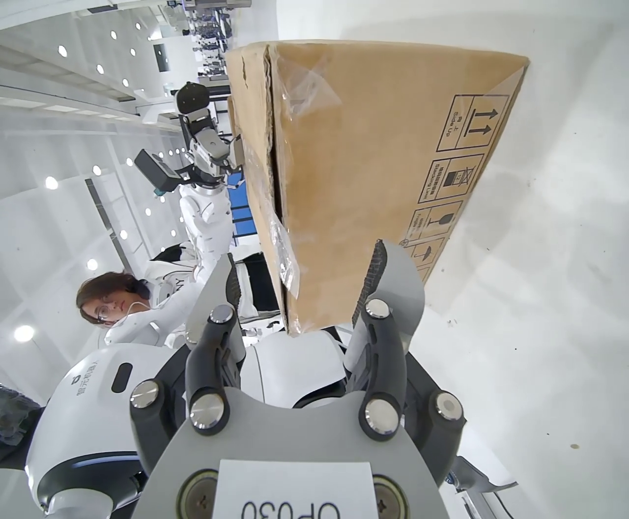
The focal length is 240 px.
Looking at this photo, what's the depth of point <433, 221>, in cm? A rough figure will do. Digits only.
19
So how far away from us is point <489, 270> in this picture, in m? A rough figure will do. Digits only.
0.18
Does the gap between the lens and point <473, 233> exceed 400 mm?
no
